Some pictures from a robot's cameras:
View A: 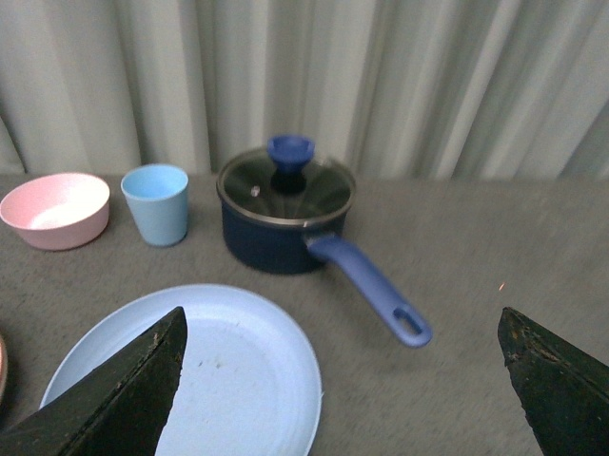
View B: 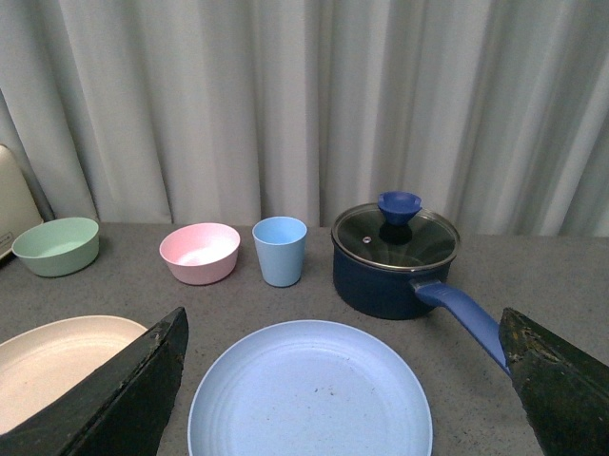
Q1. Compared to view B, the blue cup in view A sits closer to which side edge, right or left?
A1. left

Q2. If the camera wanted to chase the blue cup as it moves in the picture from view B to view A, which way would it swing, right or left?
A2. left

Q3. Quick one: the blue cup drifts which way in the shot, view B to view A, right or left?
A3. left

